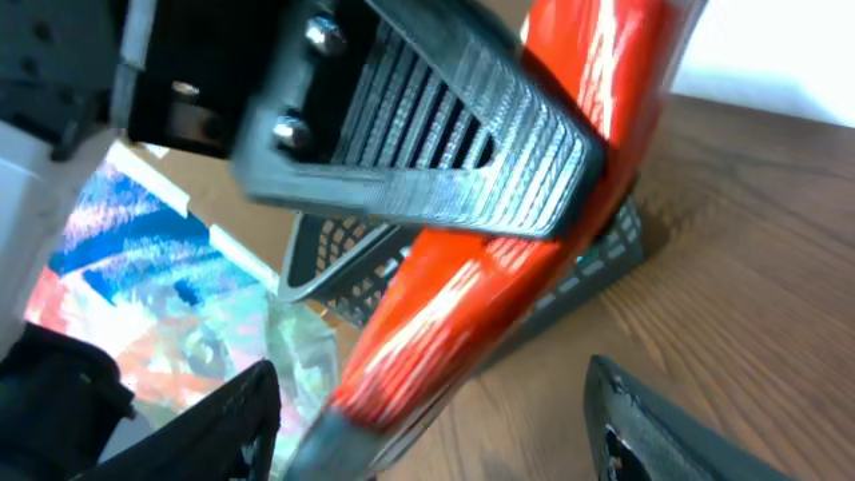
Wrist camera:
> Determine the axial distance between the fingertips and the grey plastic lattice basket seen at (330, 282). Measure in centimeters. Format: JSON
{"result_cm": 32.8}
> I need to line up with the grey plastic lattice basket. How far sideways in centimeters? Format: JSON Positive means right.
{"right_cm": -10.1}
